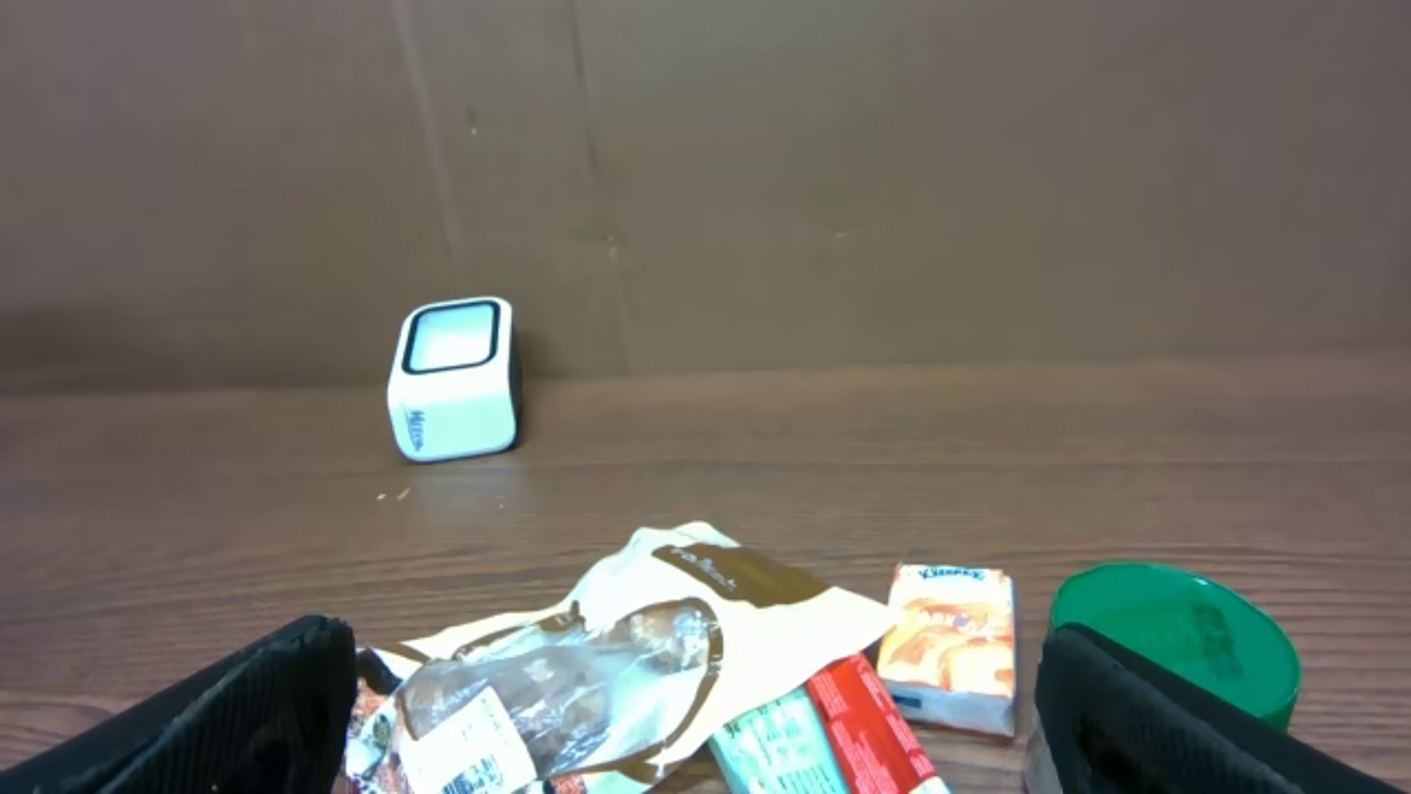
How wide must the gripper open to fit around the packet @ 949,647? 0.052 m
